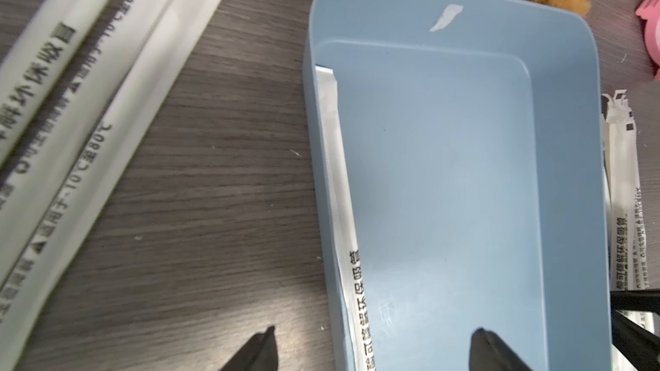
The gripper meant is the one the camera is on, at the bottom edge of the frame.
[request] Quick one: gripper-relative move to the white scrap, all three components (cm)? Just the number. Positive means left and down and forward.
[reply] -3.9, -9.6, 10.1
[request] Quick one: gripper-relative move to the tray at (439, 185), all three components (cm)? Just the number. Count left and down and forward as positive.
[reply] -4.2, -1.5, 8.7
